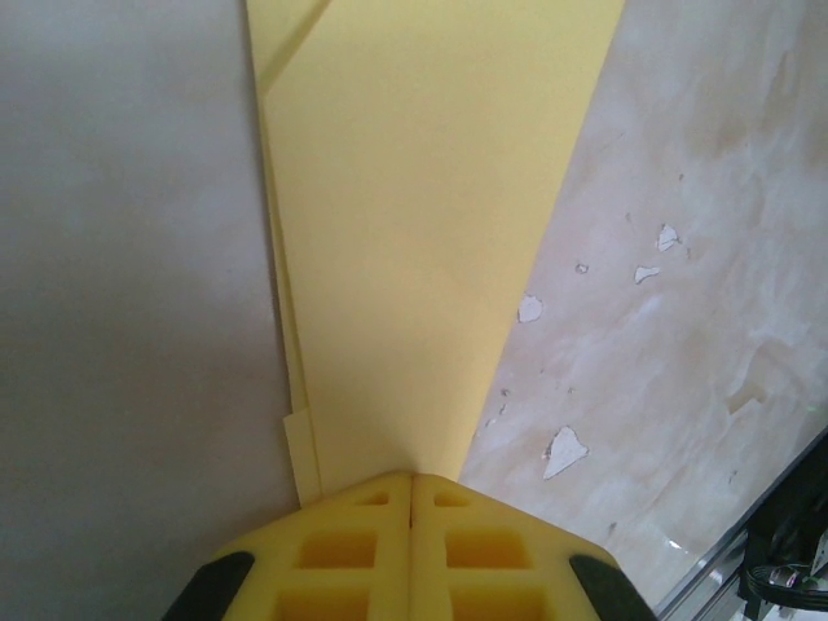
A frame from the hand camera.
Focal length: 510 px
[INFO] gripper move toward the yellow paper at x=423, y=119: right: 2mm / up: 65mm / forward: 9mm
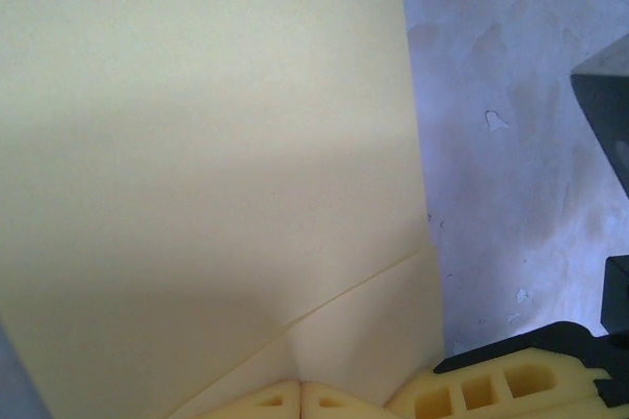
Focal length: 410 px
[INFO] gripper move toward the paper at x=198, y=168: left: 19mm / up: 53mm / forward: 4mm
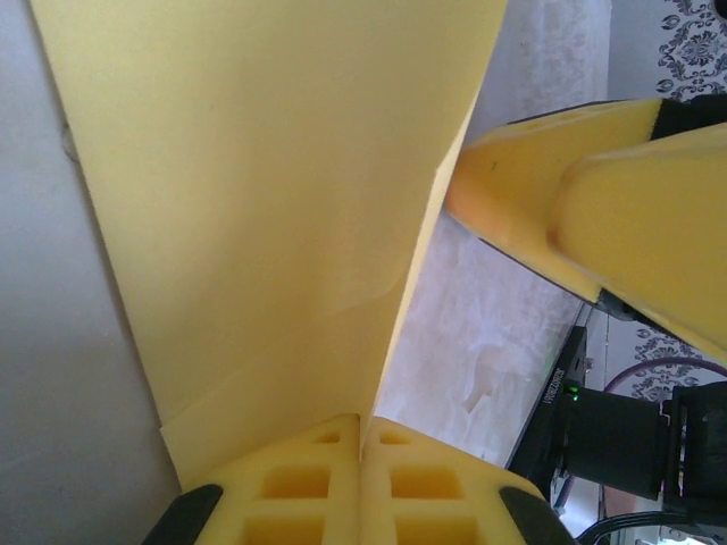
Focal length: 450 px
[INFO] gripper move toward the yellow paper at x=264, y=142: left: 19mm / up: 57mm / forward: 20mm
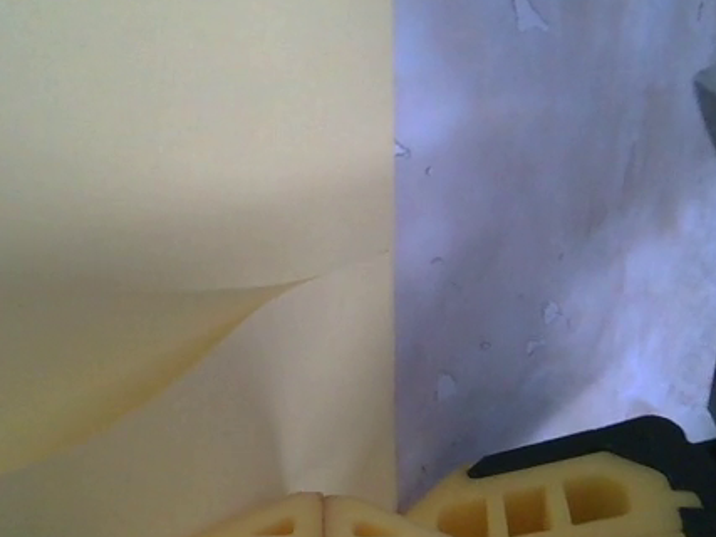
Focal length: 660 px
[INFO] gripper move toward the paper at x=91, y=116: left: 26mm / up: 57mm / forward: 6mm
